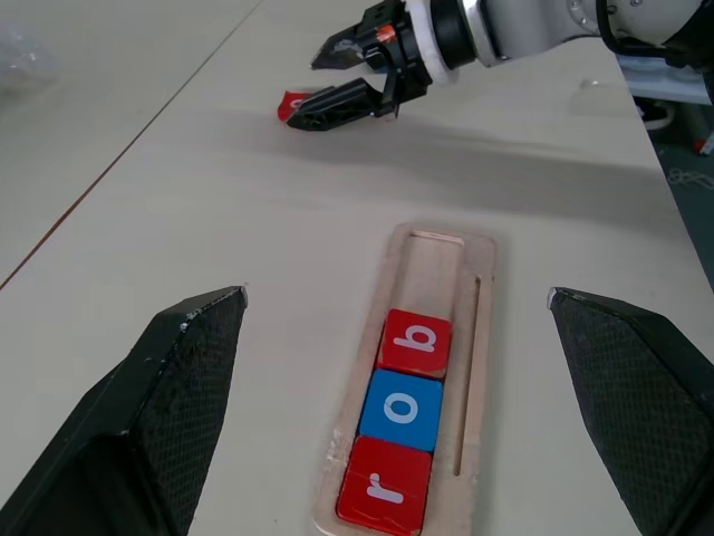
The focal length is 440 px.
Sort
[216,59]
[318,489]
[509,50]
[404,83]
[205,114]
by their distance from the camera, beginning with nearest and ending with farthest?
1. [318,489]
2. [509,50]
3. [404,83]
4. [205,114]
5. [216,59]

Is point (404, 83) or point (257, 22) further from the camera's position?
point (257, 22)

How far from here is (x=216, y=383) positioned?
0.083 meters

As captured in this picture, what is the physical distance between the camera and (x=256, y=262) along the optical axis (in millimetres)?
240

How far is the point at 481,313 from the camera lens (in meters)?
0.218

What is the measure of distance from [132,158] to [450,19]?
0.221 metres

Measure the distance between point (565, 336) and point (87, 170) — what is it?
300mm

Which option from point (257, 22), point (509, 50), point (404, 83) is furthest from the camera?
point (257, 22)

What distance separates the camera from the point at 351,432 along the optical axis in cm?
17.7

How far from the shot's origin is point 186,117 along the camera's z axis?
330mm

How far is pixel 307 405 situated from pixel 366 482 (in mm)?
42

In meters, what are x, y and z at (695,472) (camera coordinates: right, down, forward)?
(0.047, 0.028, 0.061)

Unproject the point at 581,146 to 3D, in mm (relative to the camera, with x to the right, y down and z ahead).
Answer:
(164, -90, 320)

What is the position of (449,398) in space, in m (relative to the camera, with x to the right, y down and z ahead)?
(0.039, 0.055, 0.189)

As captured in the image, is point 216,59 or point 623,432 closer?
point 623,432

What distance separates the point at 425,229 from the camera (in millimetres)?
254

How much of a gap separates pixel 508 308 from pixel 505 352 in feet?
0.084

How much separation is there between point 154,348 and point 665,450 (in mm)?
79

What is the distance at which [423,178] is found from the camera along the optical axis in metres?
0.291

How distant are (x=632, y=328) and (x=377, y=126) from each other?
28.2 cm

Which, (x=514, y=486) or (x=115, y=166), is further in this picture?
(x=115, y=166)

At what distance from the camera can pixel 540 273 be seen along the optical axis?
0.240m

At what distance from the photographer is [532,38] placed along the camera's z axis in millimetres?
240
